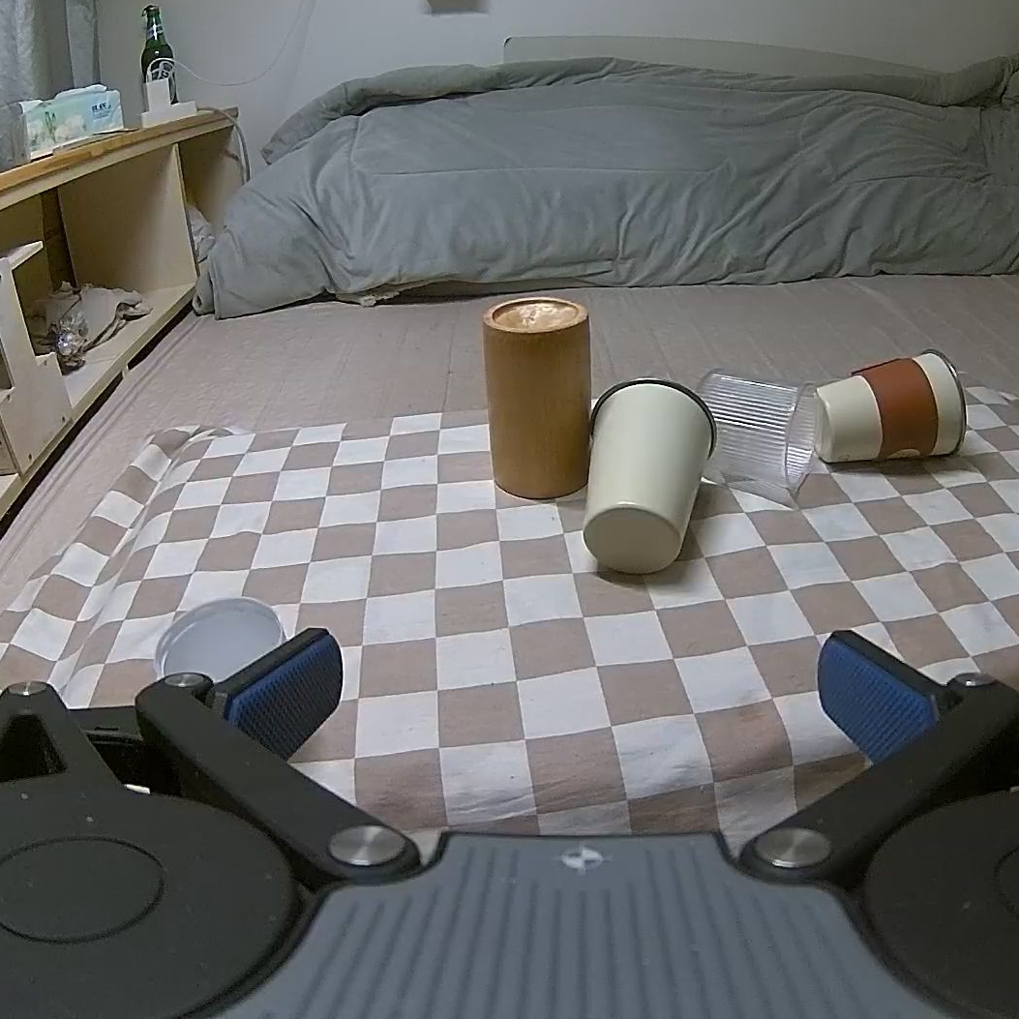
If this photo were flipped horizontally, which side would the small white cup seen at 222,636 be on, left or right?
right
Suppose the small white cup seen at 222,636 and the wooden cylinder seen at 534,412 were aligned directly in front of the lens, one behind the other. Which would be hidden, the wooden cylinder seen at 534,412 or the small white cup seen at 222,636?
the wooden cylinder
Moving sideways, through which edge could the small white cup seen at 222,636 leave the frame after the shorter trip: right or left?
left
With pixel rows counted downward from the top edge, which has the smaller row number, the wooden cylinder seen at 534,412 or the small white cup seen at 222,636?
the wooden cylinder
